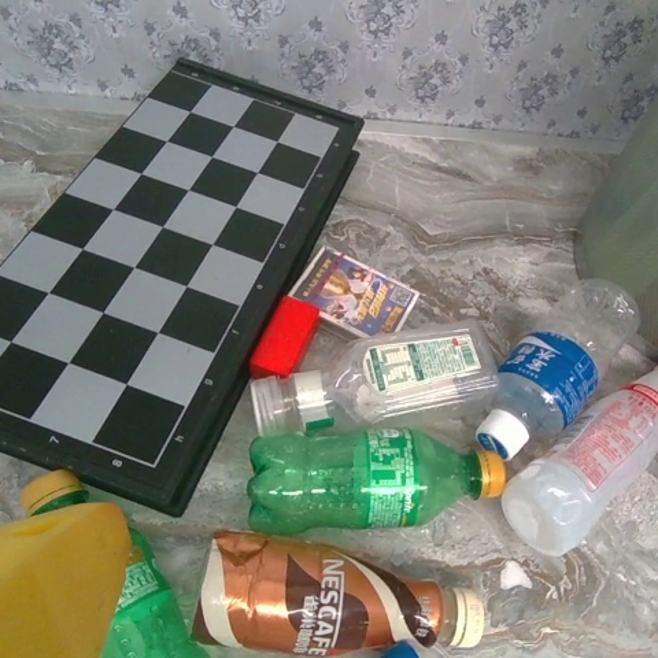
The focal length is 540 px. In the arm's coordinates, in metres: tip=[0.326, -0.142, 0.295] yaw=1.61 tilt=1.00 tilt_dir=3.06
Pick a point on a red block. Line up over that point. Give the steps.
Red block: pixel (277, 355)
Going straight down, the gripper lands at: (318, 613)
Error right in the picture ~ -0.038 m
Error up in the picture ~ 0.161 m
Picture right, in the arm's axes = (cos(yaw), sin(yaw)) = (cos(1.61), sin(1.61)) = (-0.039, 0.999)
Picture up, in the arm's axes = (-sin(yaw), cos(yaw)) = (-0.999, -0.039)
Move = error right * picture right + error up * picture up = -0.038 * (-0.039, 0.999) + 0.161 * (-0.999, -0.039) = (-0.159, -0.044) m
Goal = tip + move = (0.326, -0.142) + (-0.159, -0.044) = (0.167, -0.186) m
Distance to move = sqrt((-0.159)**2 + (-0.044)**2) = 0.165 m
Lined up to begin with (within 0.02 m)? 0.165 >= 0.02, so no
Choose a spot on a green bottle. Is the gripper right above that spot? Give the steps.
Green bottle: pixel (369, 479)
Going straight down, the gripper lands at: (318, 613)
Error right in the picture ~ 0.025 m
Error up in the picture ~ 0.070 m
Picture right, in the arm's axes = (cos(yaw), sin(yaw)) = (cos(1.61), sin(1.61)) = (-0.039, 0.999)
Picture up, in the arm's axes = (-sin(yaw), cos(yaw)) = (-0.999, -0.039)
Move = error right * picture right + error up * picture up = 0.025 * (-0.039, 0.999) + 0.070 * (-0.999, -0.039) = (-0.071, 0.022) m
Goal = tip + move = (0.326, -0.142) + (-0.071, 0.022) = (0.255, -0.120) m
Distance to move = sqrt((-0.071)**2 + 0.022**2) = 0.074 m
Lined up (within 0.02 m)? 0.074 >= 0.02, so no
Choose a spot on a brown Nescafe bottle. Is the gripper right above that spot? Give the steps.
Brown Nescafe bottle: pixel (274, 592)
Going straight down, the gripper lands at: (318, 613)
Error right in the picture ~ -0.024 m
Error up in the picture ~ 0.009 m
Picture right, in the arm's axes = (cos(yaw), sin(yaw)) = (cos(1.61), sin(1.61)) = (-0.039, 0.999)
Picture up, in the arm's axes = (-sin(yaw), cos(yaw)) = (-0.999, -0.039)
Move = error right * picture right + error up * picture up = -0.024 * (-0.039, 0.999) + 0.009 * (-0.999, -0.039) = (-0.008, -0.024) m
Goal = tip + move = (0.326, -0.142) + (-0.008, -0.024) = (0.318, -0.166) m
Distance to move = sqrt((-0.008)**2 + (-0.024)**2) = 0.025 m
Lined up (within 0.02 m)? 0.025 >= 0.02, so no
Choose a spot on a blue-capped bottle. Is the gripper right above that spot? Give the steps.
Blue-capped bottle: pixel (549, 376)
Going straight down, the gripper lands at: (318, 613)
Error right in the picture ~ 0.144 m
Error up in the picture ~ 0.142 m
Picture right, in the arm's axes = (cos(yaw), sin(yaw)) = (cos(1.61), sin(1.61)) = (-0.039, 0.999)
Picture up, in the arm's axes = (-sin(yaw), cos(yaw)) = (-0.999, -0.039)
Move = error right * picture right + error up * picture up = 0.144 * (-0.039, 0.999) + 0.142 * (-0.999, -0.039) = (-0.147, 0.138) m
Goal = tip + move = (0.326, -0.142) + (-0.147, 0.138) = (0.179, -0.004) m
Distance to move = sqrt((-0.147)**2 + 0.138**2) = 0.202 m
Lined up (within 0.02 m)? 0.202 >= 0.02, so no
